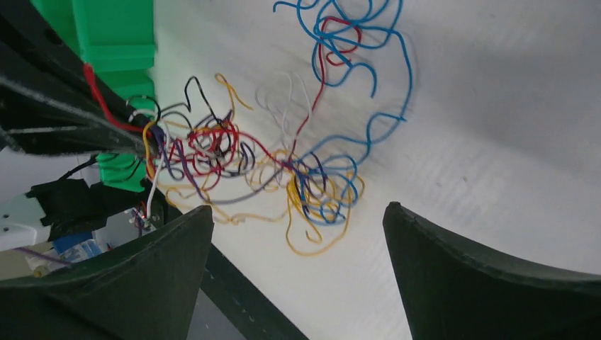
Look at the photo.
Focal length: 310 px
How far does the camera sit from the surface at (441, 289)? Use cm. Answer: 8.9 cm
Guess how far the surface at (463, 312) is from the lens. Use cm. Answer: 7.6 cm
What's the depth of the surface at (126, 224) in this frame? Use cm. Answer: 66.3 cm
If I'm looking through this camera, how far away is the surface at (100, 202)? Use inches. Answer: 19.9 in
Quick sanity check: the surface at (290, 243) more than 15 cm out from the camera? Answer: yes
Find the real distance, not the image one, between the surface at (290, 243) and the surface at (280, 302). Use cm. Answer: 10.2 cm
